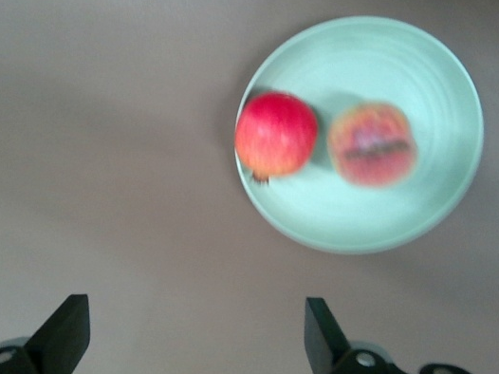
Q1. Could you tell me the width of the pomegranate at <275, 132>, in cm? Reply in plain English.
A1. The physical width of the pomegranate at <275, 132> comes out to 7.7 cm.

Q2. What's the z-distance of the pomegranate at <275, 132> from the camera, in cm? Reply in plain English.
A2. The pomegranate at <275, 132> is at a depth of 31.8 cm.

